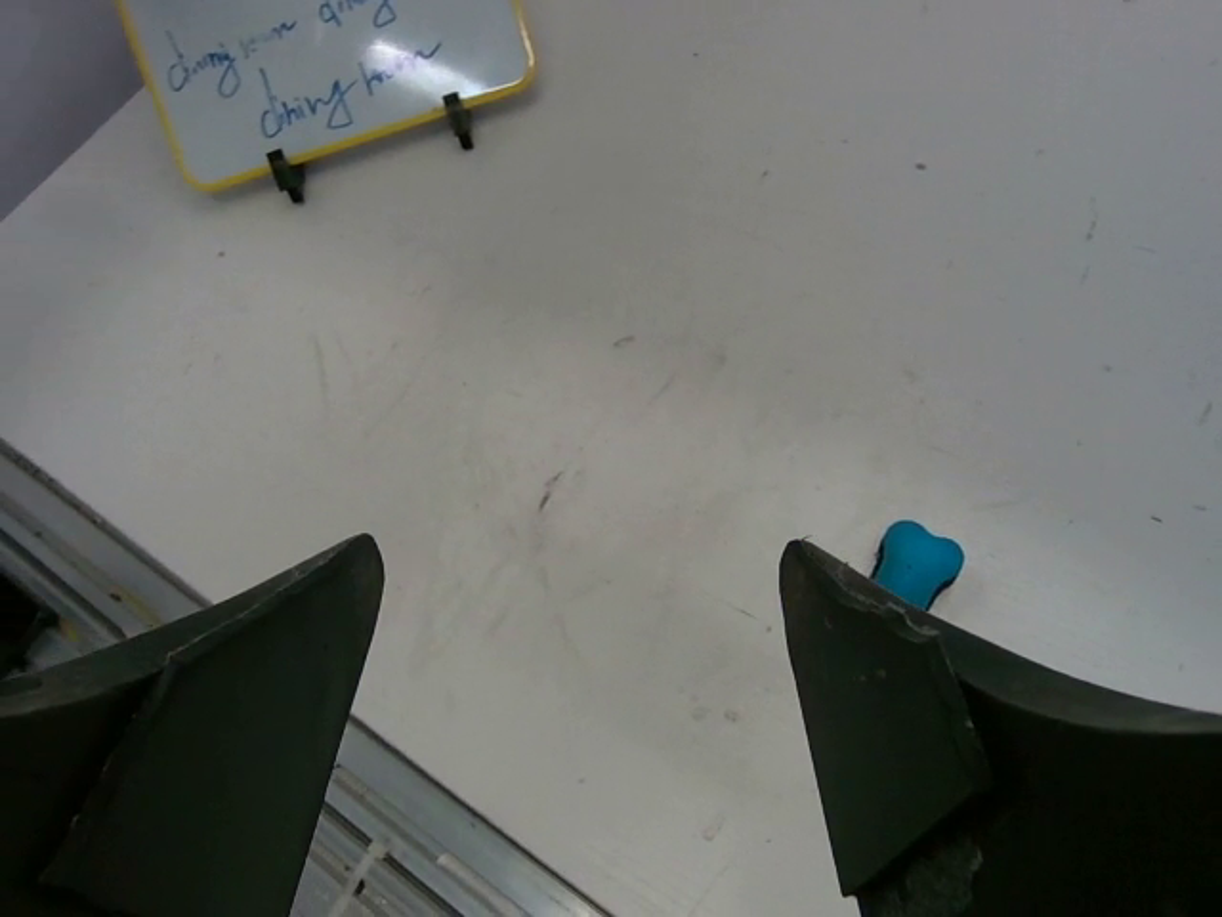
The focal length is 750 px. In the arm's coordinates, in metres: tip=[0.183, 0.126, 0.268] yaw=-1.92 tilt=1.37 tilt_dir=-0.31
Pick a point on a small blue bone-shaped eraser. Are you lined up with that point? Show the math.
Small blue bone-shaped eraser: at (919, 564)
Where the gripper would land, going straight down: (699, 736)
Offset right in the image: about 0.113 m
Offset up in the image: about 0.074 m
Image right, in the arm's axes = (cos(yaw), sin(yaw)) = (cos(-1.92), sin(-1.92)) = (-0.342, -0.940)
Image up, in the arm's axes = (-sin(yaw), cos(yaw)) = (0.940, -0.342)
Move = offset right * image right + offset up * image up = 0.113 * (-0.342, -0.940) + 0.074 * (0.940, -0.342) = (0.031, -0.132) m
New position = tip + move = (0.183, 0.126) + (0.031, -0.132) = (0.214, -0.006) m
Length of the move = sqrt(0.031^2 + (-0.132)^2) = 0.136 m
Lined up (within 0.02 m)? 0.136 >= 0.02, so no
